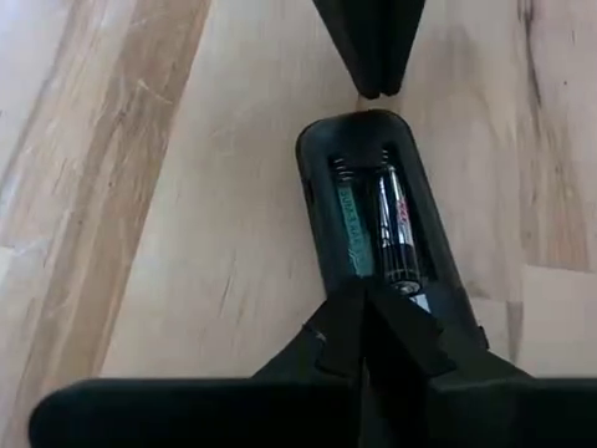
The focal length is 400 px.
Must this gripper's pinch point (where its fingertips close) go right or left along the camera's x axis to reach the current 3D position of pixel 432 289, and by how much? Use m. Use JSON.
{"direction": "right", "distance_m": 0.020}

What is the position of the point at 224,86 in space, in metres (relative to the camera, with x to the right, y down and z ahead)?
(-0.029, -0.055, 0.164)

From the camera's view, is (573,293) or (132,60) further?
(132,60)

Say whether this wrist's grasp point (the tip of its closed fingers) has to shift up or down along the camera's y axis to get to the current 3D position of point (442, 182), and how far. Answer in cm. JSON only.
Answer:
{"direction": "up", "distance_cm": 3.4}

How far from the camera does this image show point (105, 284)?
5.50 inches

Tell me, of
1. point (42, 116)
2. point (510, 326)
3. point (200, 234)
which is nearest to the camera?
point (510, 326)

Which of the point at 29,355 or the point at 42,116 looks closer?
the point at 29,355

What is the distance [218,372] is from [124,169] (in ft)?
0.27

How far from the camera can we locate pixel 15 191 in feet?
0.51

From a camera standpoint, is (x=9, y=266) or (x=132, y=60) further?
(x=132, y=60)

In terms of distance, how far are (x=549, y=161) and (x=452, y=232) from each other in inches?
1.85

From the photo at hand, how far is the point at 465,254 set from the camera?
132 millimetres

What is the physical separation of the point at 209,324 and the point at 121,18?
0.463ft

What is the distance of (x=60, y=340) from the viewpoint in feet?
0.44

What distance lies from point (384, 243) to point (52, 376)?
4.38 inches

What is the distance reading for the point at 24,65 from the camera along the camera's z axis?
17.7 cm

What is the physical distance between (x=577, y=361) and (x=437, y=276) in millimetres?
53

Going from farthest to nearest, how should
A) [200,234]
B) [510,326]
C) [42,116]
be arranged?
[42,116]
[200,234]
[510,326]

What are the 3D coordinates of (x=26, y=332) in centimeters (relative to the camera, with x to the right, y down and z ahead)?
(-8.8, 3.5, 13.6)

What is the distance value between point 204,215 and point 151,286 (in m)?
0.03

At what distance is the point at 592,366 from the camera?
11.6 cm

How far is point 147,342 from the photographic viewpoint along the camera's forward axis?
13.2cm

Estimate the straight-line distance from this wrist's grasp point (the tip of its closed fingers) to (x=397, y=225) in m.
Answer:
0.02

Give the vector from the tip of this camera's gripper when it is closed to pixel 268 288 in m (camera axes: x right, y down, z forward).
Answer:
(-0.028, 0.002, 0.026)

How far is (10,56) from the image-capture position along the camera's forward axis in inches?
7.05

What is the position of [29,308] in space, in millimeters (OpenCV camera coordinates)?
(-89, 28, 139)

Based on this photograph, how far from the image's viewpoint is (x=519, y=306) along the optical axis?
0.408 feet
